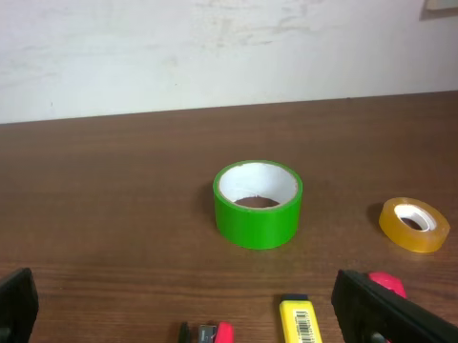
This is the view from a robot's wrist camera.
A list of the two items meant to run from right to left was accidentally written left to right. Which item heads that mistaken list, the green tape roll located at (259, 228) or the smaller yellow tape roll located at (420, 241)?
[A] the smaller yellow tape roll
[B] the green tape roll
[B]

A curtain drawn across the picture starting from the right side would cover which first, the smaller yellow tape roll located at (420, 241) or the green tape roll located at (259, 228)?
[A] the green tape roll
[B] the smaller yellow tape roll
[B]

